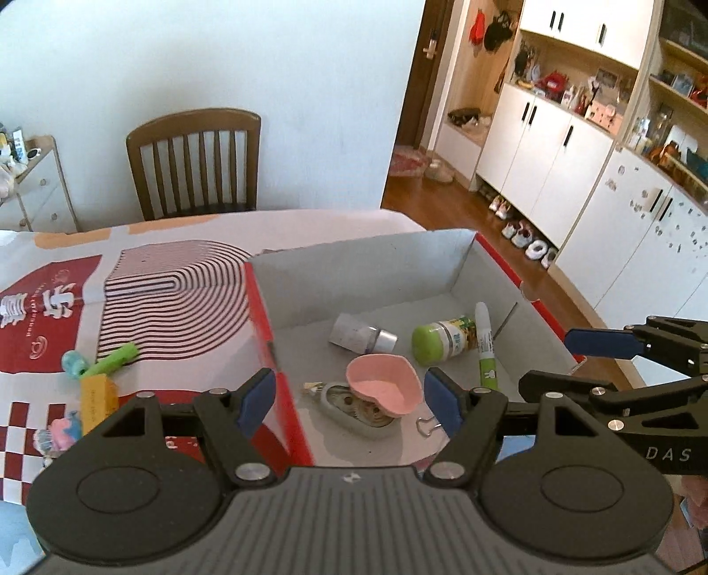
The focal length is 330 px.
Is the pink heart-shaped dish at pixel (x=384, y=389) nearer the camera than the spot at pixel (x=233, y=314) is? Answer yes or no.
yes
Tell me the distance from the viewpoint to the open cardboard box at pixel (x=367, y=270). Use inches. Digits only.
14.6
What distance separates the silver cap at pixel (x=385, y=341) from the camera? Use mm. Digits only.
340
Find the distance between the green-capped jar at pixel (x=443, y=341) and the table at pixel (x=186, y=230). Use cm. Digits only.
41.5
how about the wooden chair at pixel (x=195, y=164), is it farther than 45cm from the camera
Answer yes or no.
yes
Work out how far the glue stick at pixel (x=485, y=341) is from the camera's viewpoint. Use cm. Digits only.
34.2
